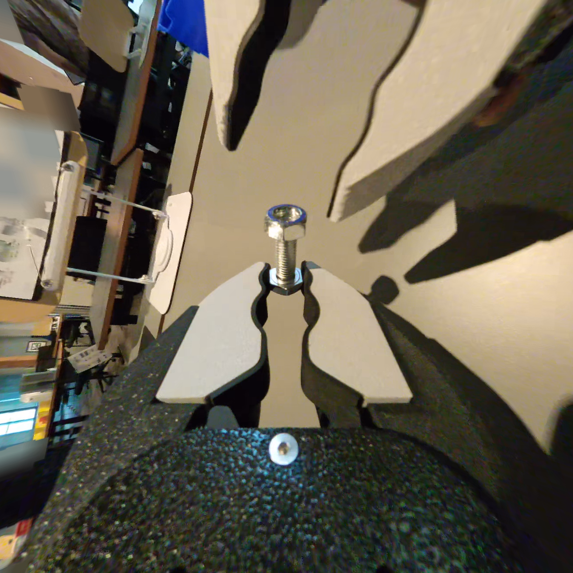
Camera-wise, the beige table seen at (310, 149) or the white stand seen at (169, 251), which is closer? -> beige table
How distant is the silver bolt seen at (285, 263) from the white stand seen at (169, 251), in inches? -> 15.9
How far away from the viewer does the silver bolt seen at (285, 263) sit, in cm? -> 11.2
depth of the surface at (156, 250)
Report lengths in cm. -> 53.1
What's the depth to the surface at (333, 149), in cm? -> 20.3
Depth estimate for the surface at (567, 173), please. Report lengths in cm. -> 10.4
